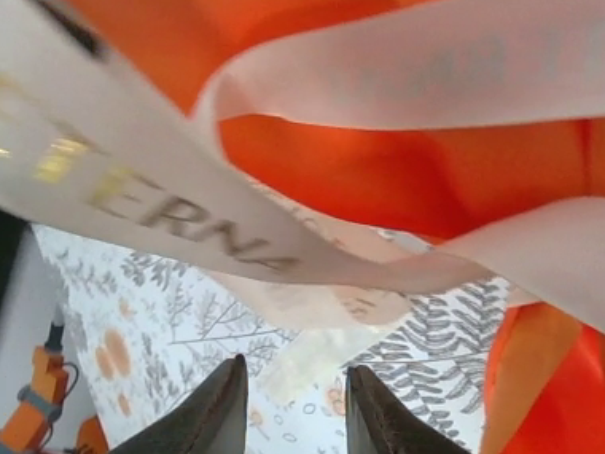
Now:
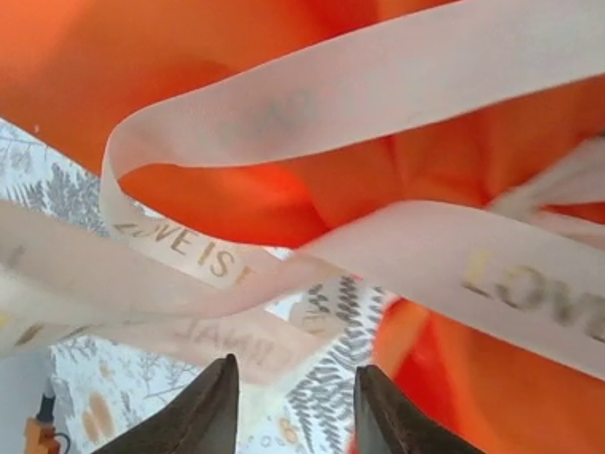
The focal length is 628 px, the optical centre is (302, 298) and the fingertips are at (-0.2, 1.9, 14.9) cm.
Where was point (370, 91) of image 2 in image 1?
[594, 53]
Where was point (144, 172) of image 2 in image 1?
[240, 123]
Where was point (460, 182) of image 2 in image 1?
out of view
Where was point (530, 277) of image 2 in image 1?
out of view
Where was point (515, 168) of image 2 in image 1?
out of view
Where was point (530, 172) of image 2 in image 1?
out of view
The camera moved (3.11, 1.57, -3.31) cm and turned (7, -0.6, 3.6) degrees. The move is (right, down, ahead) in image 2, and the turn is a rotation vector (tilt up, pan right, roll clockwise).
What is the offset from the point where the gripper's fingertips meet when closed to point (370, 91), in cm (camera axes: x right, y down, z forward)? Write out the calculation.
In image 1: (594, 53)
Lens distortion: small
Corrected for the turn = (594, 53) rotated by (-7, 0.6, -3.6) degrees = (577, 120)
Disparity in x = 577 - 370 = 207 px
Pixels from centre = 577 - 302 = 275 px
Depth = (focal length * move right - pixels from centre * move ahead) / disparity = (628 * 3.11 - 275 * (-3.31)) / 207 = (1953.08 - (-910.25)) / 207 = 2863.33 / 207 = 13.8 cm
Right of the camera = (x - centre x) * depth / focal length = (370 - 302) * 13.8 / 628 = 1.5 cm
Down from the camera = (y - centre y) * depth / focal length = (91 - 298) * 13.8 / 628 = -4.5 cm
Offset = (right, down, depth) - fingertips = (1.5, -4.5, 13.8) - (-0.2, 1.9, 14.9) = (1.7, -6.4, -1.1) cm
Between the fingers? no
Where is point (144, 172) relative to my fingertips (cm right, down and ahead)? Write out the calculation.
In image 1: (240, 123)
Lens distortion: small
Corrected for the turn = (240, 123) rotated by (-7, 0.6, -3.6) degrees = (240, 207)
Disparity in x = 240 - 144 = 96 px
Pixels from centre = 240 - 302 = -62 px
Depth = (focal length * move right - pixels from centre * move ahead) / disparity = (628 * 3.11 - (-62) * (-3.31)) / 96 = (1953.08 - 205.22) / 96 = 1747.86 / 96 = 18.2 cm
Right of the camera = (x - centre x) * depth / focal length = (144 - 302) * 18.2 / 628 = -4.6 cm
Down from the camera = (y - centre y) * depth / focal length = (172 - 298) * 18.2 / 628 = -3.7 cm
Offset = (right, down, depth) - fingertips = (-4.6, -3.7, 18.2) - (-0.2, 1.9, 14.9) = (-4.4, -5.6, 3.3) cm
Between the fingers? no
